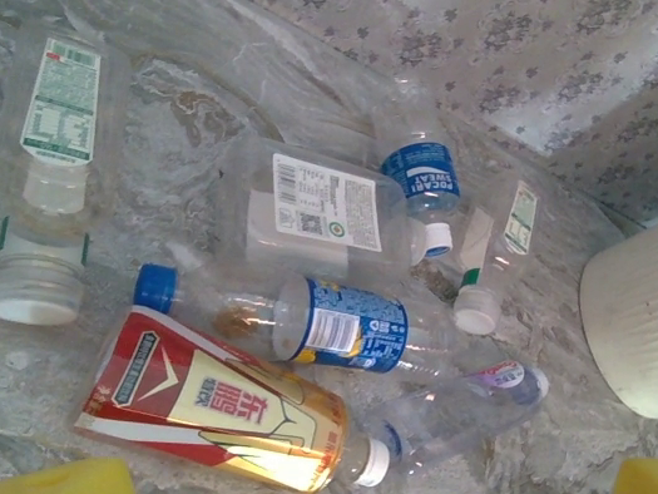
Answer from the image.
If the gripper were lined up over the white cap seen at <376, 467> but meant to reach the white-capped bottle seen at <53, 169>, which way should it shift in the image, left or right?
left
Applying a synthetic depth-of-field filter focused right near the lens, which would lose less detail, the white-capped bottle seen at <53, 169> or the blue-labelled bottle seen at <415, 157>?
the white-capped bottle
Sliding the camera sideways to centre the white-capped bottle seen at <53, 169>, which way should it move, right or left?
left
